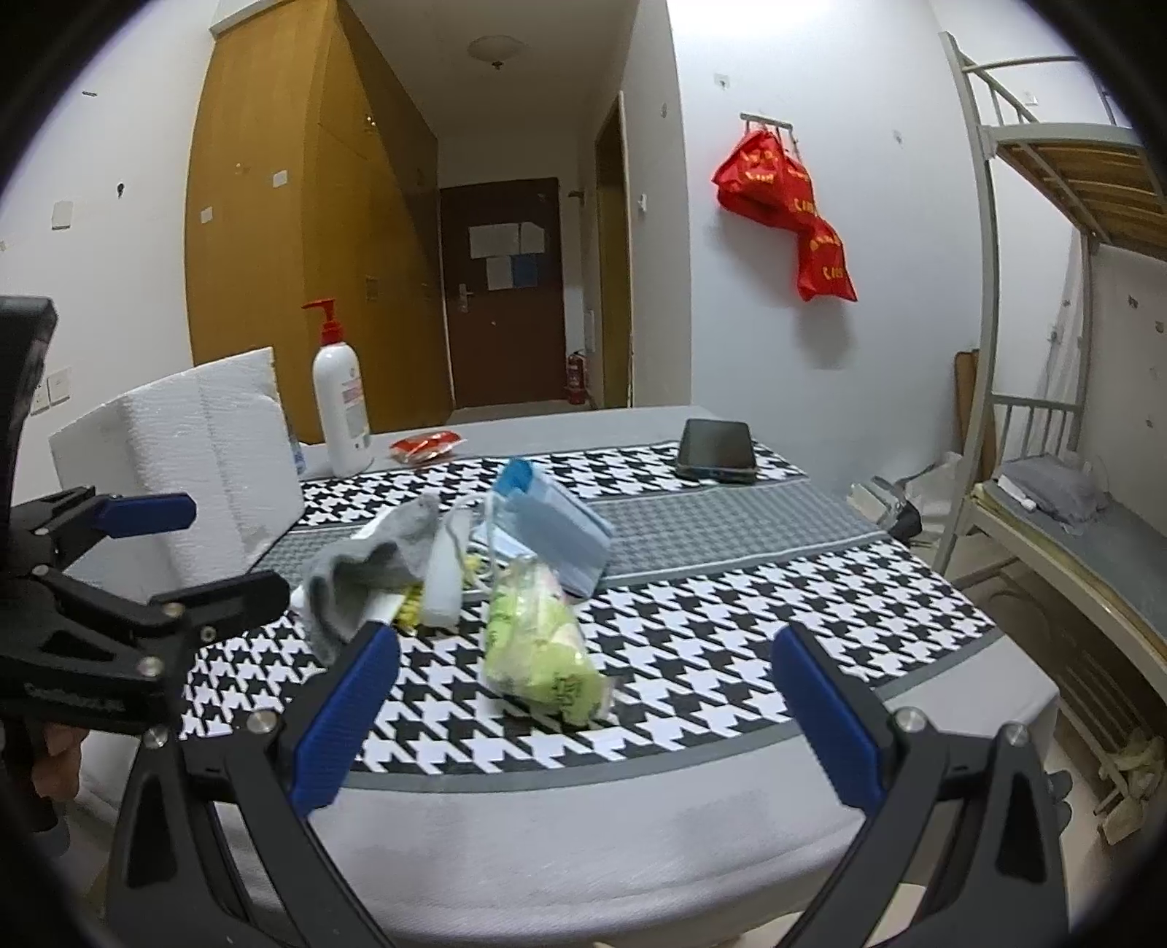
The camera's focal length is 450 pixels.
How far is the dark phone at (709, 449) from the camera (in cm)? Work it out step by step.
True size ≈ 7.6 cm
Opposite edges: (679, 447), (754, 454)
Size in pixels = √((754 − 679)² + (454 − 447)²) = 75 px
Depth = focal length × true size ÷ size in pixels = 450 × 7.6 ÷ 75 = 45.6 cm
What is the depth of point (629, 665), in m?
0.20
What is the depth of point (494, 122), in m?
2.70
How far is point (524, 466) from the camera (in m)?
0.22
